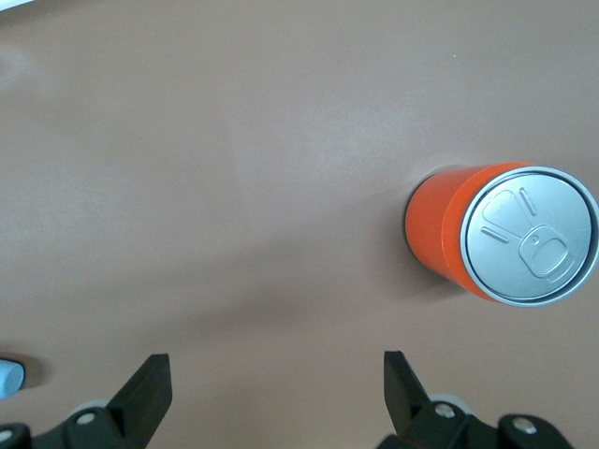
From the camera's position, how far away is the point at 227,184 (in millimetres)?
619

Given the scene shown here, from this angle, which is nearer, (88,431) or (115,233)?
(88,431)

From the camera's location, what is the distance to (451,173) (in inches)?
20.88

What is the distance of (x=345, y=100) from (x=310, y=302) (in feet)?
1.154

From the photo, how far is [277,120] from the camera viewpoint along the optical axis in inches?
23.88

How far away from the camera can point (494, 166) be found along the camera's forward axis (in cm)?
43.7

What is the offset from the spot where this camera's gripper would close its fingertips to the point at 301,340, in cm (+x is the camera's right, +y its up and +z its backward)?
(1.1, -14.5, -48.5)

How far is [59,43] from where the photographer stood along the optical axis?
595 mm

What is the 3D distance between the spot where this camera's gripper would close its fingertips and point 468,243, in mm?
330

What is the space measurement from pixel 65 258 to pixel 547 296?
29.17 inches

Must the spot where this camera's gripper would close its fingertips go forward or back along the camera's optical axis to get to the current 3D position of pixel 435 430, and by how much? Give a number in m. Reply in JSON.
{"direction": "back", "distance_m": 0.062}

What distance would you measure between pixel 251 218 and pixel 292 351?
0.250m

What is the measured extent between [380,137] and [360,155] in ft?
0.148

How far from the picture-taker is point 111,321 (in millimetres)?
648

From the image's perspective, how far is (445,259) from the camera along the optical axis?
18.31 inches

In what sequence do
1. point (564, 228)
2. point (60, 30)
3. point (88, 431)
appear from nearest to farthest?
point (88, 431)
point (564, 228)
point (60, 30)

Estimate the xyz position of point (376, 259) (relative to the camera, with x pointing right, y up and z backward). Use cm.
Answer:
(13.0, -5.9, -63.1)

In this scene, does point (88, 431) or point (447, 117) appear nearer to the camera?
point (88, 431)

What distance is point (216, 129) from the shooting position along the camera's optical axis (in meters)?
0.609

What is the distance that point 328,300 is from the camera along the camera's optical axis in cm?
64.0

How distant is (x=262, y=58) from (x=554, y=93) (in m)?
0.489

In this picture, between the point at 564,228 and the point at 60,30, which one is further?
the point at 60,30

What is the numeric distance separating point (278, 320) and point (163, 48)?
502 millimetres

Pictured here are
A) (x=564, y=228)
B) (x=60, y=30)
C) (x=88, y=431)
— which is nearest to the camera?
(x=88, y=431)

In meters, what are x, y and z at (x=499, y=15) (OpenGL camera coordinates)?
(0.322, 0.344, -0.585)

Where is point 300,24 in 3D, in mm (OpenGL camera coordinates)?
(-2, 330, -589)

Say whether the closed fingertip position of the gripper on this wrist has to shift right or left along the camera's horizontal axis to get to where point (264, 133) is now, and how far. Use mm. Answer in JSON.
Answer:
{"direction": "left", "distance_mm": 52}
